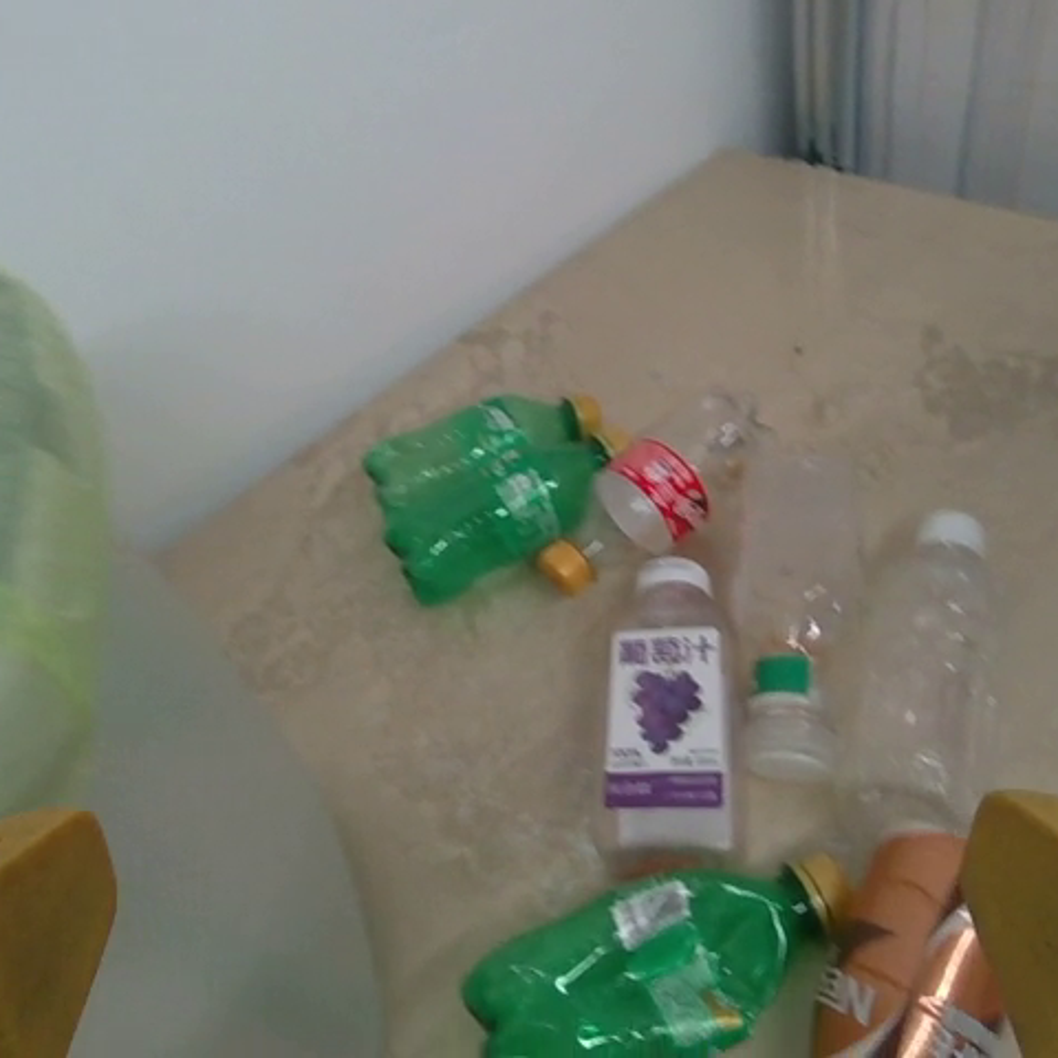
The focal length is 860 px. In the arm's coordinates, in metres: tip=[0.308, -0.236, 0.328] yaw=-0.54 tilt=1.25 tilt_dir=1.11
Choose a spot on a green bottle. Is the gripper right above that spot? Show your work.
Green bottle: at (666, 968)
Spot straight below the gripper: below the picture
Error right in the picture ≈ -0.010 m
Error up in the picture ≈ 0.071 m
Picture right, in the arm's axes = (cos(yaw), sin(yaw)) = (cos(-0.54), sin(-0.54)) = (0.858, -0.514)
Picture up, in the arm's axes = (-sin(yaw), cos(yaw)) = (0.514, 0.858)
Move = error right · picture right + error up · picture up = -0.010 · (0.858, -0.514) + 0.071 · (0.514, 0.858) = (0.028, 0.066) m
New position = tip + move = (0.308, -0.236) + (0.028, 0.066) = (0.336, -0.170) m
Length of the move = √(0.028² + 0.066²) = 0.072 m
Lined up (within 0.02 m)? 0.072 ≥ 0.02, so no
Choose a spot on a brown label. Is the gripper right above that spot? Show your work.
Brown label: at (911, 986)
Spot straight below the gripper: below the picture
Error right in the picture ≈ 0.074 m
Error up in the picture ≈ 0.054 m
Picture right, in the arm's axes = (cos(yaw), sin(yaw)) = (cos(-0.54), sin(-0.54)) = (0.858, -0.514)
Picture up, in the arm's axes = (-sin(yaw), cos(yaw)) = (0.514, 0.858)
Move = error right · picture right + error up · picture up = 0.074 · (0.858, -0.514) + 0.054 · (0.514, 0.858) = (0.091, 0.008) m
New position = tip + move = (0.308, -0.236) + (0.091, 0.008) = (0.399, -0.228) m
Length of the move = √(0.091² + 0.008²) = 0.091 m
Lined up (within 0.02 m)? 0.091 ≥ 0.02, so no
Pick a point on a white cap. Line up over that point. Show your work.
White cap: at (944, 527)
Spot straight below the gripper: below the picture
Error right in the picture ≈ 0.150 m
Error up in the picture ≈ 0.258 m
Picture right, in the arm's axes = (cos(yaw), sin(yaw)) = (cos(-0.54), sin(-0.54)) = (0.858, -0.514)
Picture up, in the arm's axes = (-sin(yaw), cos(yaw)) = (0.514, 0.858)
Move = error right · picture right + error up · picture up = 0.150 · (0.858, -0.514) + 0.258 · (0.514, 0.858) = (0.261, 0.144) m
New position = tip + move = (0.308, -0.236) + (0.261, 0.144) = (0.569, -0.092) m
Length of the move = √(0.261² + 0.144²) = 0.298 m
Already lined up (within 0.02 m)? 0.298 ≥ 0.02, so no
